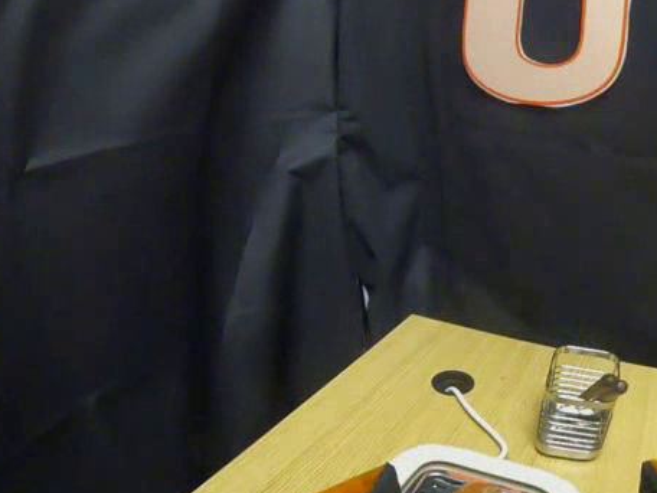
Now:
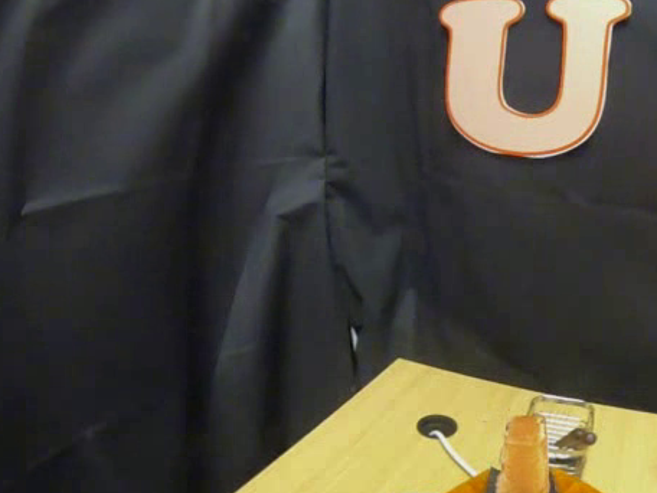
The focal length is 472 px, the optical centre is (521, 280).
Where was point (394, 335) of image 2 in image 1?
[406, 292]
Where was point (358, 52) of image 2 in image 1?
[371, 9]
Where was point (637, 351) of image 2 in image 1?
out of view
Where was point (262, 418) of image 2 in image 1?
[270, 380]
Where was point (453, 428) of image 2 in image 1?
[469, 385]
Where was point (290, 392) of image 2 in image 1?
[298, 352]
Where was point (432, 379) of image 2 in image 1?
[448, 335]
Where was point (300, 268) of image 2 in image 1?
[311, 225]
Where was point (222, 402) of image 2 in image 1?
[229, 365]
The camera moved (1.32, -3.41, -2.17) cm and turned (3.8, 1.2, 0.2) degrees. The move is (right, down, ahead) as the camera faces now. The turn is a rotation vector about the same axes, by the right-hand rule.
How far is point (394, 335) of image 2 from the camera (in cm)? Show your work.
In image 1: (406, 292)
Lens distortion: too large to triangulate
Depth by eye ~ 97.6 cm
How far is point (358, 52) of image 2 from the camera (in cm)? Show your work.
In image 1: (371, 9)
Lens distortion: too large to triangulate
Depth by eye ~ 76.0 cm
